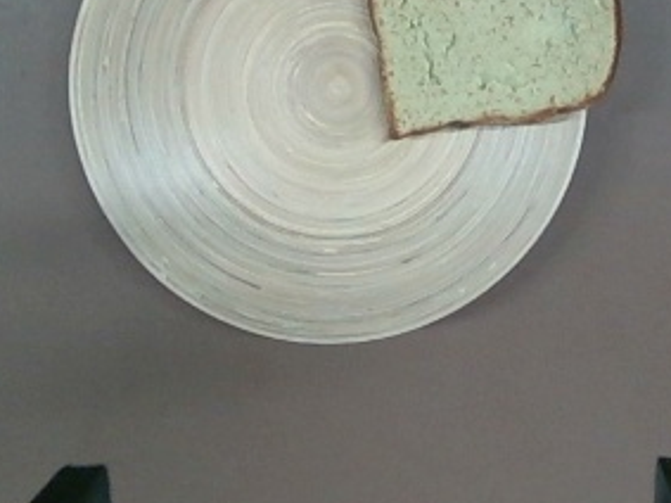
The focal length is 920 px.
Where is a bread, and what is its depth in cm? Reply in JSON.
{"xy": [499, 24], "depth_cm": 51.9}
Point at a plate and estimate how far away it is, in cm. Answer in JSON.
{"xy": [245, 169], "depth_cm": 56.4}
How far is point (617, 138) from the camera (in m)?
0.579
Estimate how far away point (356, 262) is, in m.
0.564
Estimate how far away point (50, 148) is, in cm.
57.5
